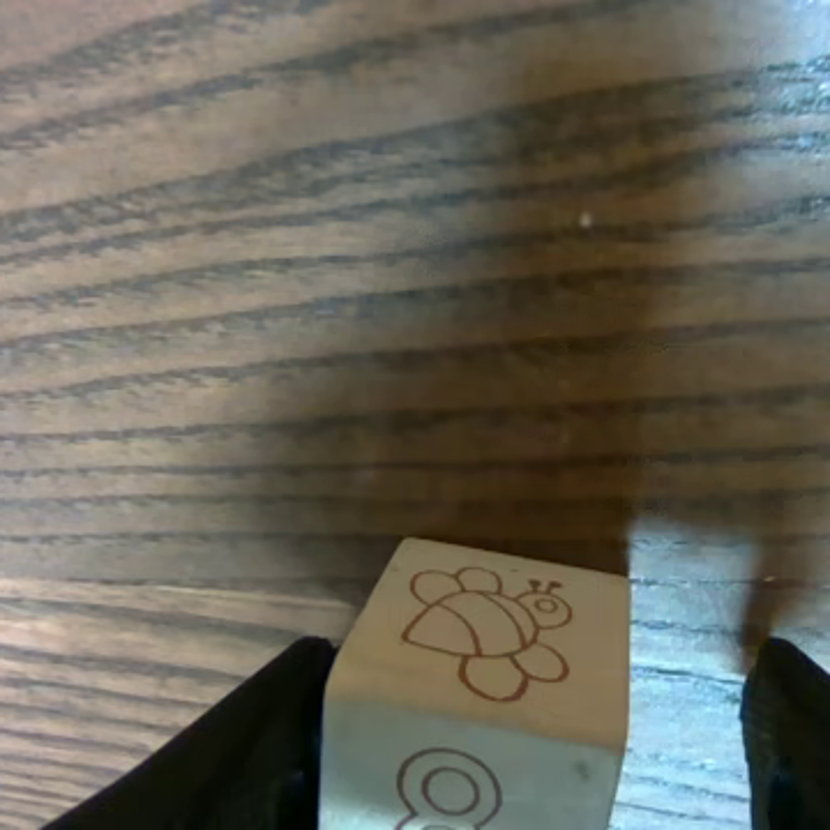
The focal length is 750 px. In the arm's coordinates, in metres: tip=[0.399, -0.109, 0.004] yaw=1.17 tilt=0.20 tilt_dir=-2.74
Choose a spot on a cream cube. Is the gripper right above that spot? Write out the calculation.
Cream cube: at (478, 688)
Going straight down, the gripper lands at: (516, 681)
Offset right in the image ≈ -0.002 m
Offset up in the image ≈ 0.011 m
Image right, in the arm's axes = (cos(yaw), sin(yaw)) = (cos(1.17), sin(1.17)) = (0.390, 0.921)
Image up, in the arm's axes = (-sin(yaw), cos(yaw)) = (-0.921, 0.390)
Move = offset right · image right + offset up · image up = -0.002 · (0.390, 0.921) + 0.011 · (-0.921, 0.390) = (-0.011, 0.002) m
Goal = tip + move = (0.399, -0.109) + (-0.011, 0.002) = (0.388, -0.107) m
Length of the move = √((-0.011)² + 0.002²) = 0.011 m
Lined up (within 0.02 m)? 0.011 < 0.02, so yes
